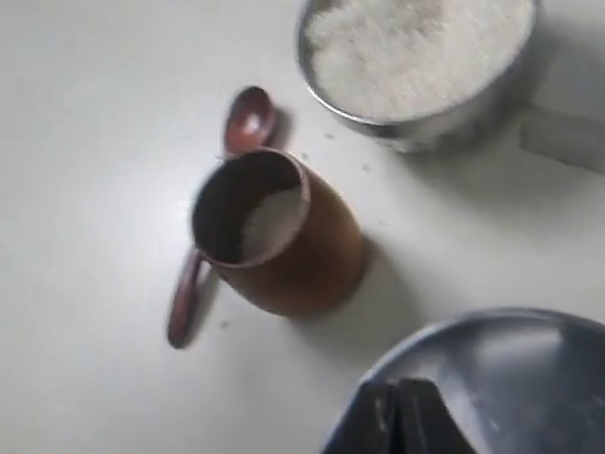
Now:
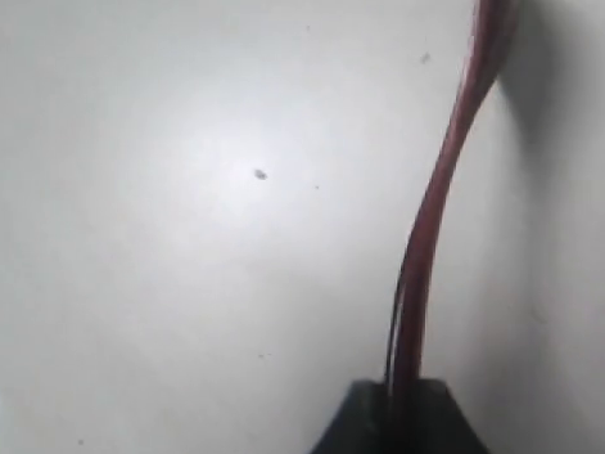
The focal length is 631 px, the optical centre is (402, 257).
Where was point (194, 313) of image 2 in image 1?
[81, 275]
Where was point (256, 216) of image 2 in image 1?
[110, 228]
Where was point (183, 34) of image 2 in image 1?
[82, 147]
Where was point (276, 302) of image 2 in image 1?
[116, 265]
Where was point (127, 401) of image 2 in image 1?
[50, 318]
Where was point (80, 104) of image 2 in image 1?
[33, 187]
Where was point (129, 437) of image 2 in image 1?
[50, 333]
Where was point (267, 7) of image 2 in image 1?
[122, 129]
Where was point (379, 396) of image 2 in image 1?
on the gripper
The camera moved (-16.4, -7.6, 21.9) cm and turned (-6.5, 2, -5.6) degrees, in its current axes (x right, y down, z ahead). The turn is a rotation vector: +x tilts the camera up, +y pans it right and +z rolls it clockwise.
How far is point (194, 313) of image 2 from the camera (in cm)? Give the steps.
Match in image 1: (81, 275)
Lens distortion: small
With the camera's turn undone = (81, 275) rotated by (6.5, -2, 5.6) degrees = (54, 170)
Disparity in y = 170 - 313 = -143 px
Pixels from centre = 170 - 257 = -87 px
Depth = (focal length · move down - pixels from centre · move ahead) / disparity = (631 · (-7.6) - (-87) · 21.9) / (-143) = (-4795.6 - (-1905.3)) / (-143) = -2890.3 / (-143) = 20.2 cm
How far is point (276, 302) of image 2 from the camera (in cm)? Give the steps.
Match in image 1: (116, 265)
Lens distortion: small
With the camera's turn undone = (116, 265) rotated by (6.5, -2, 5.6) degrees = (91, 163)
Disparity in x = 91 - 276 = -185 px
Pixels from centre = 91 - 402 = -311 px
Depth = (focal length · move right - pixels from centre · move ahead) / disparity = (631 · (-16.4) - (-311) · 21.9) / (-185) = (-10348.4 - (-6810.9)) / (-185) = -3537.5 / (-185) = 19.1 cm
